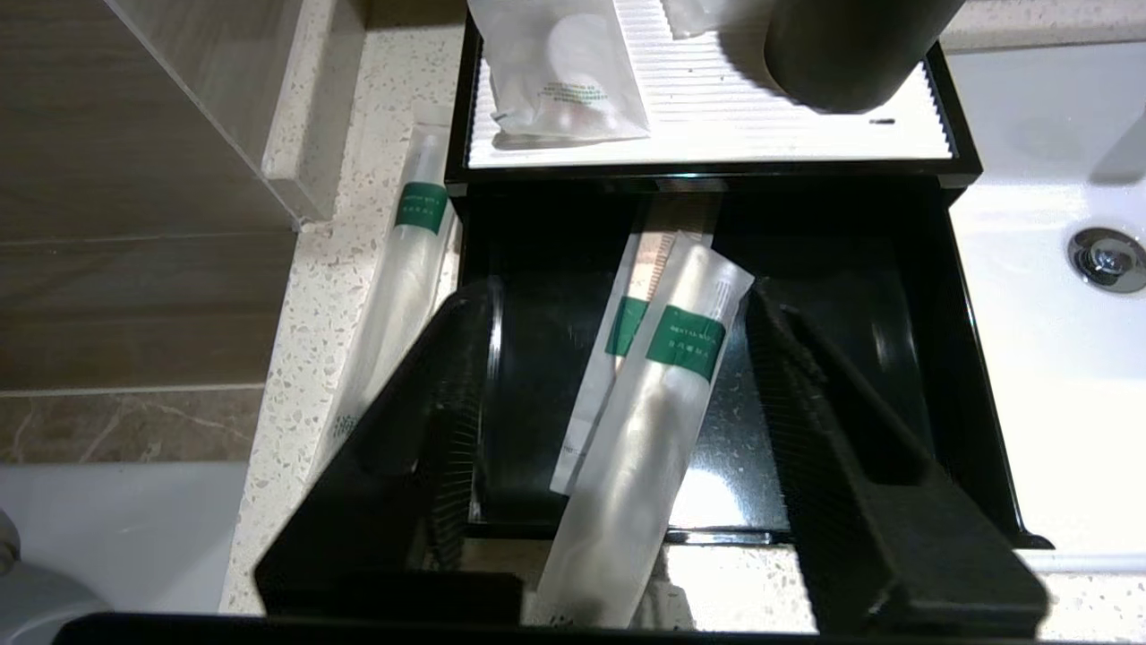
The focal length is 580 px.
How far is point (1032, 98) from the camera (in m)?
0.394
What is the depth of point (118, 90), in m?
0.223
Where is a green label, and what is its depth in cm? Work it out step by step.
Location: (690, 334)
Endpoints: (655, 331), (718, 352)
Apparent span = sqrt((718 - 655)^2 + (352 - 331)^2) = 66 px
True span: about 2.7 cm
Depth = focal length * true span / apparent span = 580 * 2.7 / 66 = 23.7 cm
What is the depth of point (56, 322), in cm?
42.7
